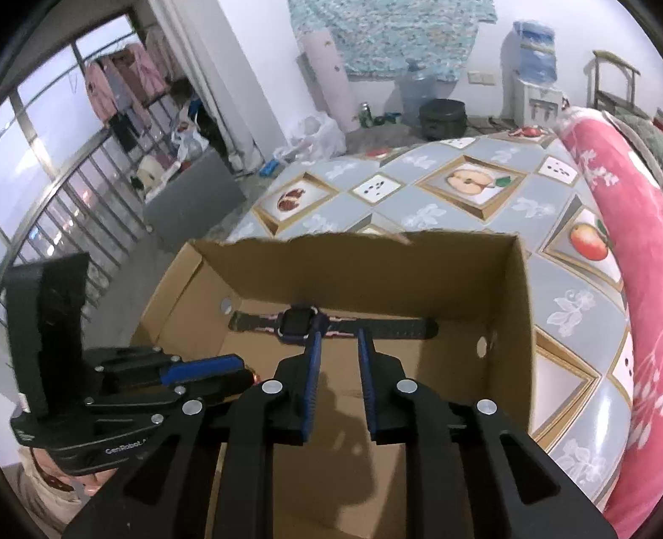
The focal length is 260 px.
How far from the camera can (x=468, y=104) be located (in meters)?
1.220

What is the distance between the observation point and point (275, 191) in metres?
0.475

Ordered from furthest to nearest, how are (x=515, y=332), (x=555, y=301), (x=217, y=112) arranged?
(x=217, y=112)
(x=555, y=301)
(x=515, y=332)

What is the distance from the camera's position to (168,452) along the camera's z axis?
0.048m

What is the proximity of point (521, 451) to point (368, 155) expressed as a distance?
48.3cm

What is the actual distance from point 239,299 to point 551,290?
0.342 meters

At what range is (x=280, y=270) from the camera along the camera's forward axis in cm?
23.0

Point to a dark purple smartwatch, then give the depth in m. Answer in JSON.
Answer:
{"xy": [296, 323], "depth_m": 0.251}

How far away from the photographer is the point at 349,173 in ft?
1.408

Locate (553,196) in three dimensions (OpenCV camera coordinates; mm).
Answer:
(283, -96, 232)

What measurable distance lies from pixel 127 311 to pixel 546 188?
76.29 inches

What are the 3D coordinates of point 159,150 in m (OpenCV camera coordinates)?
(-1.597, -1.101, 1.829)

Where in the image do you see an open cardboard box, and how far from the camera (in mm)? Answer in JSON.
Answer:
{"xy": [506, 292], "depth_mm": 137}

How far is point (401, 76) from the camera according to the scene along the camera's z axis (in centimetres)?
126.3

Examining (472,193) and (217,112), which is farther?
(217,112)

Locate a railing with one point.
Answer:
(49, 207)

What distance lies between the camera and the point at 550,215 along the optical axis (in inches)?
8.71

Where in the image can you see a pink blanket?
(629,216)

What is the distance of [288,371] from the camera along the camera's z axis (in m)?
0.089

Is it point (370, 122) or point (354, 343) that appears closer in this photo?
point (354, 343)

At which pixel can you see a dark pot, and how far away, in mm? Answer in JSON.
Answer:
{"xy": [443, 116], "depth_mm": 1129}

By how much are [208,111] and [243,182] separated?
57.1cm
